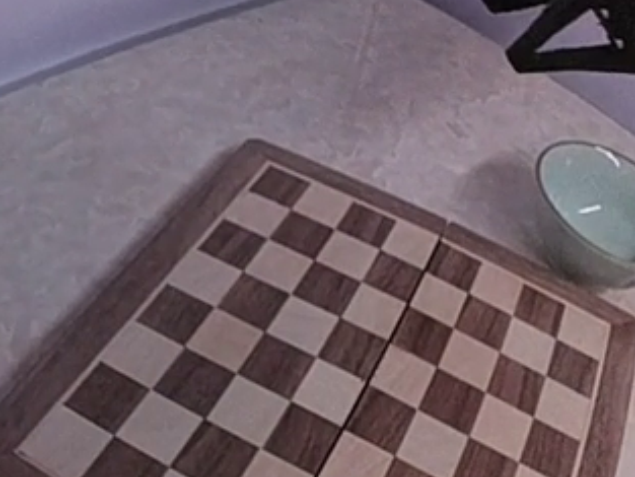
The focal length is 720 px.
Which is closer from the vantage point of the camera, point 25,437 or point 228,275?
point 25,437

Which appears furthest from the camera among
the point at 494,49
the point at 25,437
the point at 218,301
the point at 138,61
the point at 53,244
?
the point at 494,49

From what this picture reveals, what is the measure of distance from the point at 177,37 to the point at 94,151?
0.179m

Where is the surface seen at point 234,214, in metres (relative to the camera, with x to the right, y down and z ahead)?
(-0.049, -0.015, 0.425)

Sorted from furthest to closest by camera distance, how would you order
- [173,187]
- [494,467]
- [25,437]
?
[173,187] > [494,467] > [25,437]

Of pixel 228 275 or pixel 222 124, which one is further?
pixel 222 124

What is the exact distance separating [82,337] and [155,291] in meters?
0.049

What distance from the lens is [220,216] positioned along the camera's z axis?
1.383 feet

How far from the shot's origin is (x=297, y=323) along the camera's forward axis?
376mm

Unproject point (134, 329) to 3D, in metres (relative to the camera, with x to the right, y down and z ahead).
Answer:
(-0.092, 0.046, 0.352)

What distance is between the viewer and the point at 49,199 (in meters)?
0.440

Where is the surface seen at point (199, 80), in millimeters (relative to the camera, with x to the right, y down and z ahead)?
(-93, -129, 567)

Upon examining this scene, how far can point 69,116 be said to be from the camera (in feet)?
1.660

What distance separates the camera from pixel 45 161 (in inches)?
18.31

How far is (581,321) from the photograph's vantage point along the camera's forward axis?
0.422 meters

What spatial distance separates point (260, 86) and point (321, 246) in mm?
208

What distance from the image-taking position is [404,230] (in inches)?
17.47

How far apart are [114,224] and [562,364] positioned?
283 millimetres

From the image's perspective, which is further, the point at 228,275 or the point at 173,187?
the point at 173,187

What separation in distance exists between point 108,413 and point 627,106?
645 millimetres

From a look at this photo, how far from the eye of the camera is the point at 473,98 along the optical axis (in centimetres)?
63.0

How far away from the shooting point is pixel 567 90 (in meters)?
0.688

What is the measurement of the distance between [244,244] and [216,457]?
0.137 metres
